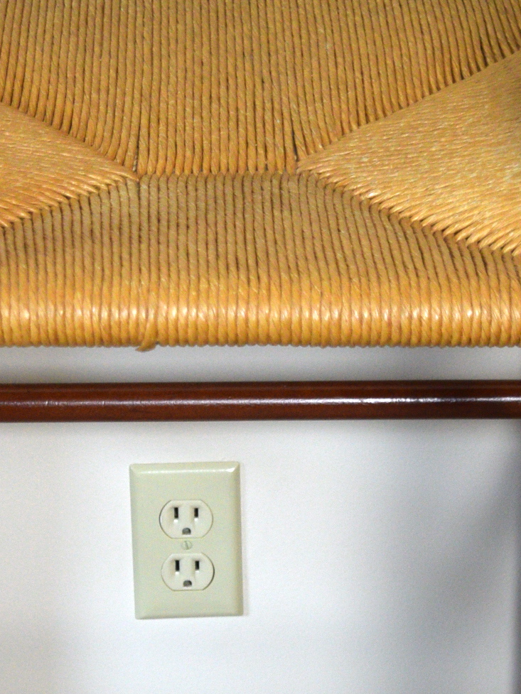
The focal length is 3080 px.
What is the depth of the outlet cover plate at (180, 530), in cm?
198.4
